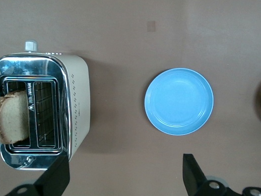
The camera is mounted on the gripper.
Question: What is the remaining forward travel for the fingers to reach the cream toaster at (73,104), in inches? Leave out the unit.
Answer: 9.6

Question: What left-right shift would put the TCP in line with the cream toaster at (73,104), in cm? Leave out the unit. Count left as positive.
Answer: 13.0

